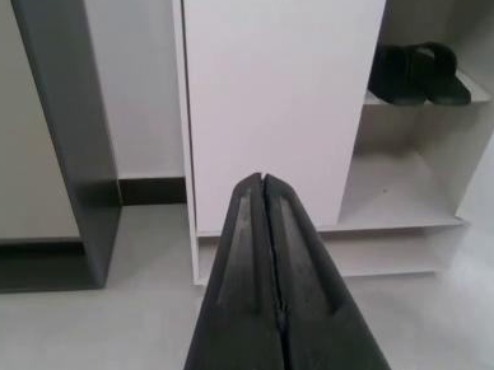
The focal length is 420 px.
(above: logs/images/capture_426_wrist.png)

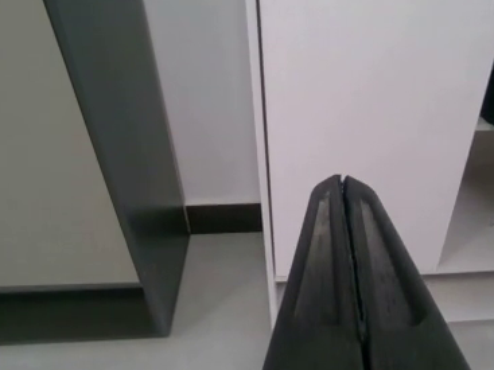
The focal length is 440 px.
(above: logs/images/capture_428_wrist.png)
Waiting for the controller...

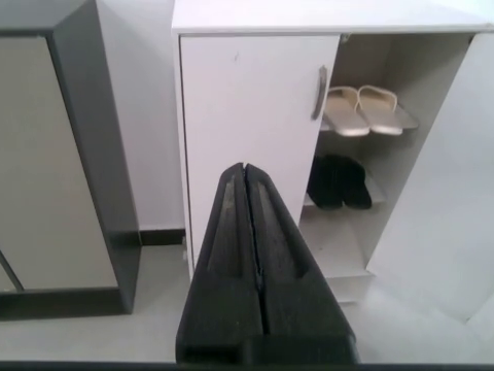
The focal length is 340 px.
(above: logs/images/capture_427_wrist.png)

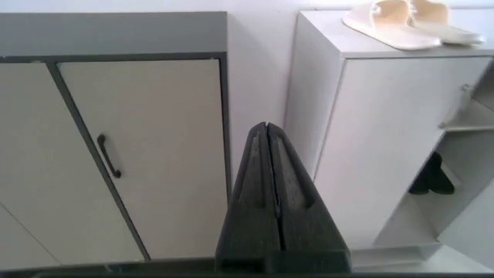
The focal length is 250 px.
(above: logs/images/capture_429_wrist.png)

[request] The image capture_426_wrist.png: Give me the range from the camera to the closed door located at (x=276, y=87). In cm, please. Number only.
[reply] 52.5
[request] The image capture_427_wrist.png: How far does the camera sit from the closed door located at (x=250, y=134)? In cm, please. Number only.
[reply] 56.3
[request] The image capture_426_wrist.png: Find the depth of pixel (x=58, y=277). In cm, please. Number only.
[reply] 70.2
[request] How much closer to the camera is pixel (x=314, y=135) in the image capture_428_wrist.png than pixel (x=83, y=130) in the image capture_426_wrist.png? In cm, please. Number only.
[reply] 17.5
